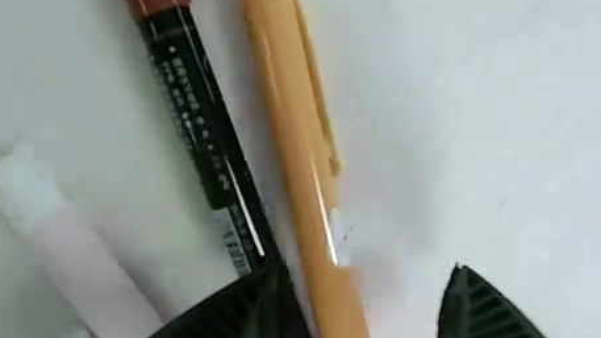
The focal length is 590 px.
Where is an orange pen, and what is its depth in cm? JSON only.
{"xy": [296, 154], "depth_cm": 13.5}
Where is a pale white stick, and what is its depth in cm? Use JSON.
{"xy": [58, 234], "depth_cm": 13.8}
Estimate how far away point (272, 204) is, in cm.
14.5
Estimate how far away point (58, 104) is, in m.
0.137
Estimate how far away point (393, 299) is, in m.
0.150
